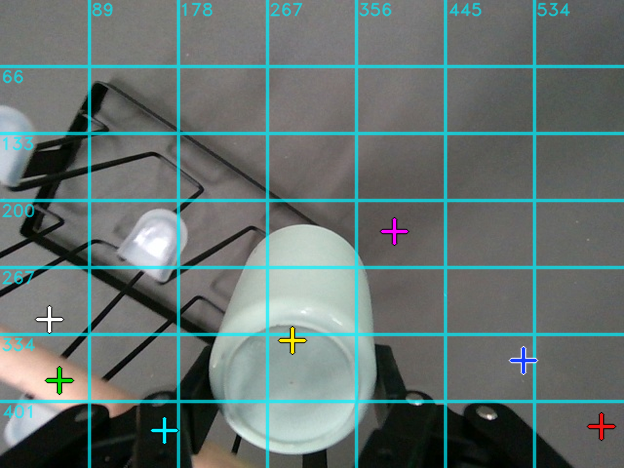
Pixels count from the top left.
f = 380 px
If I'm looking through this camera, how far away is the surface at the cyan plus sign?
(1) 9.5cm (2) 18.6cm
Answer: 1
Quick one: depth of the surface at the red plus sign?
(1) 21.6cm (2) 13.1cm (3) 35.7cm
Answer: 3
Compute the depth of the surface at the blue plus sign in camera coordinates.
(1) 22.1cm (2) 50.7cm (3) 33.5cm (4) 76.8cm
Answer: 3
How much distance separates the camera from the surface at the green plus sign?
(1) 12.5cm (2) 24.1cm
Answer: 1
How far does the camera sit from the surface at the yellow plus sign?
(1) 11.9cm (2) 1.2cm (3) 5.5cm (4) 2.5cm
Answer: 1
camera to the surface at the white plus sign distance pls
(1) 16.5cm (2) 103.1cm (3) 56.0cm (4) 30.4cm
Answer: 4
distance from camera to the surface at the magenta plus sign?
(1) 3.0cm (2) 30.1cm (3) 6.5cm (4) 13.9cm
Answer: 2
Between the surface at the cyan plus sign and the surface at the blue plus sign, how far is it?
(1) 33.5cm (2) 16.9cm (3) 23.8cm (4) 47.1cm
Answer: 1
